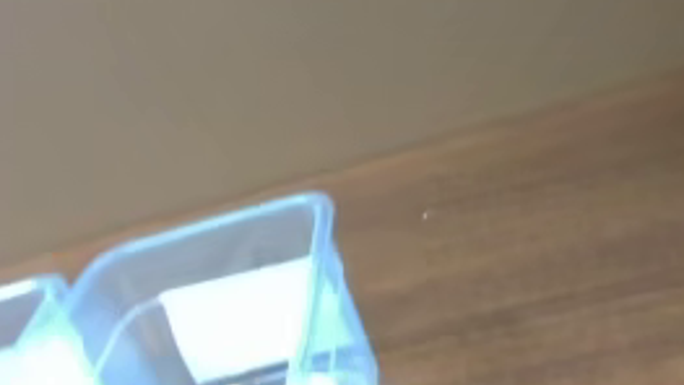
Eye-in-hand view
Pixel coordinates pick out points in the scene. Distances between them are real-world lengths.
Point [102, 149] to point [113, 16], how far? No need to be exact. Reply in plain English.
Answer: The distance from point [102, 149] to point [113, 16] is 11 centimetres.
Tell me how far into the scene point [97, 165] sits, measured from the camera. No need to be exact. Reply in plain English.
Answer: Seen from the camera, point [97, 165] lies at a depth of 69 centimetres.
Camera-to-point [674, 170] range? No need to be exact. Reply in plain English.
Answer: The depth of point [674, 170] is 49 centimetres.
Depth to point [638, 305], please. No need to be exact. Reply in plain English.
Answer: The estimated depth of point [638, 305] from the camera is 40 centimetres.
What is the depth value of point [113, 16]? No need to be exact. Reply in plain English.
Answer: In camera coordinates, point [113, 16] has a depth of 62 centimetres.
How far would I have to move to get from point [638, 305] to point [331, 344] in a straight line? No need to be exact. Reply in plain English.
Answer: The estimated distance from point [331, 344] to point [638, 305] is 15 centimetres.
